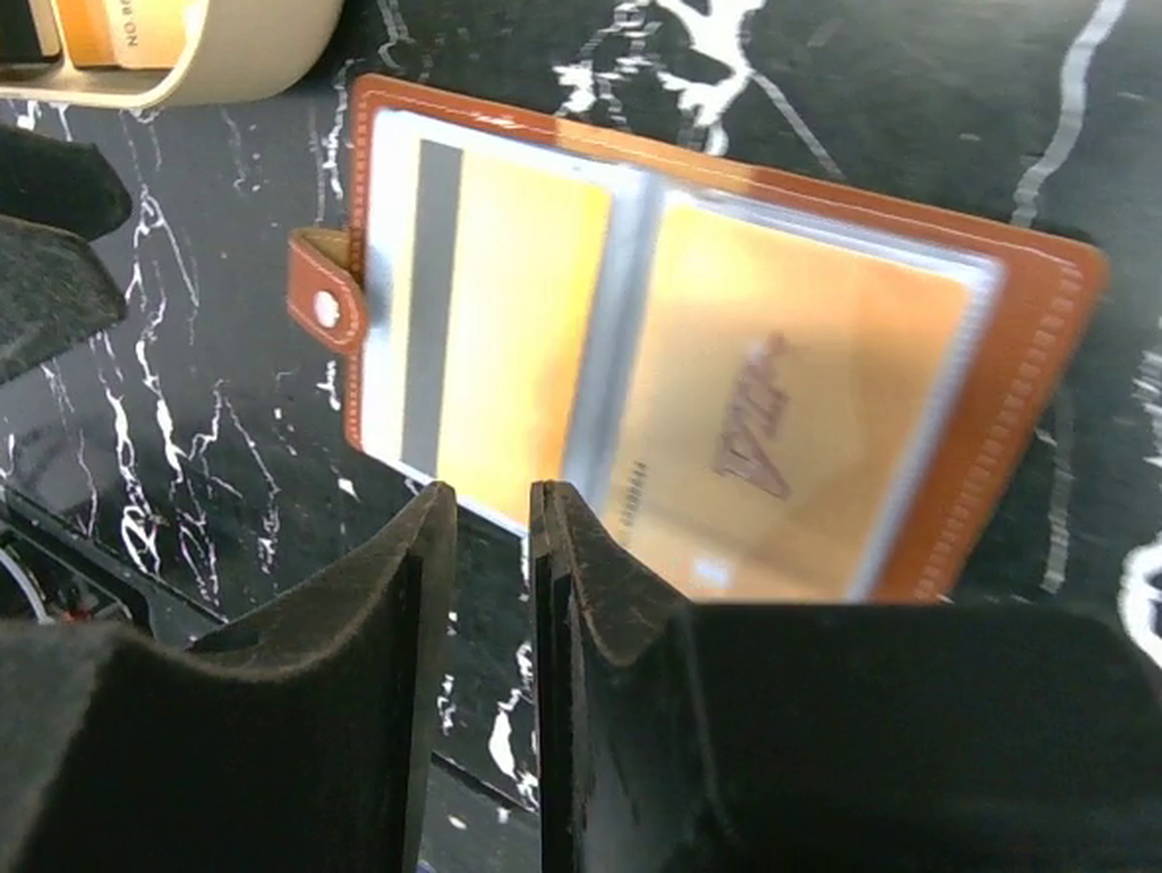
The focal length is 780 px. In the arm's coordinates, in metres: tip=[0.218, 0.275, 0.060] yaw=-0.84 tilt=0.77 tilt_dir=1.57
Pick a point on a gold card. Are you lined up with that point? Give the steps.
Gold card: pixel (788, 381)
Spot straight below the gripper: (582, 434)
Gap right in the image ≈ 0.044 m
Gap up in the image ≈ 0.022 m
Image right, in the arm's axes = (cos(yaw), sin(yaw)) = (cos(-0.84), sin(-0.84)) = (0.667, -0.745)
Image up, in the arm's axes = (-sin(yaw), cos(yaw)) = (0.745, 0.667)
Move = gap right * image right + gap up * image up = 0.044 * (0.667, -0.745) + 0.022 * (0.745, 0.667) = (0.046, -0.018) m
New position = tip + move = (0.218, 0.275) + (0.046, -0.018) = (0.264, 0.257) m
Length of the move = sqrt(0.046^2 + (-0.018)^2) = 0.049 m
Lined up (within 0.02 m)? 0.049 >= 0.02, so no
